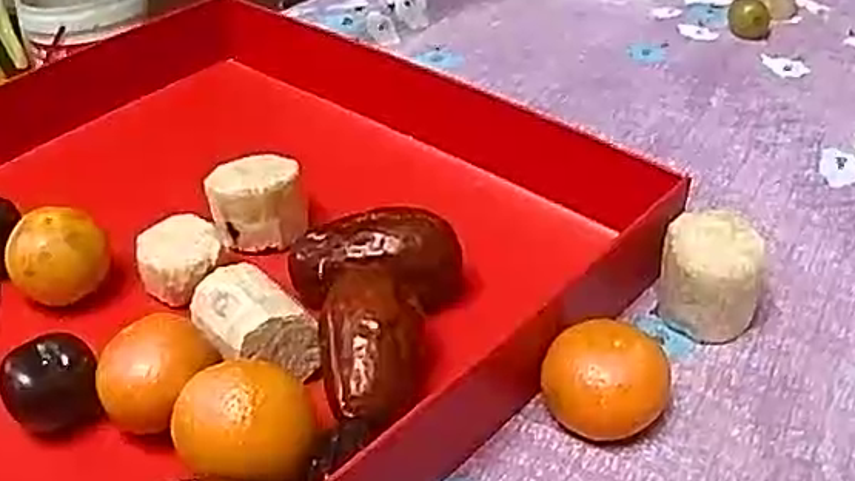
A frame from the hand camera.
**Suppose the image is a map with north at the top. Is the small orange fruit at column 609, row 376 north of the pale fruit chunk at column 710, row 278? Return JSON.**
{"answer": "no"}

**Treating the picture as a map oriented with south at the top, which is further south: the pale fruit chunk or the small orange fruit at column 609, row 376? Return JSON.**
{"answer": "the pale fruit chunk"}

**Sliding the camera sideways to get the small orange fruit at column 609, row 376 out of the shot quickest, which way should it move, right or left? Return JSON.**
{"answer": "left"}

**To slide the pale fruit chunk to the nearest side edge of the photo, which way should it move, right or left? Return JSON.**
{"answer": "right"}

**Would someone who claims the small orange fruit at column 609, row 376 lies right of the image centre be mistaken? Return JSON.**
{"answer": "no"}

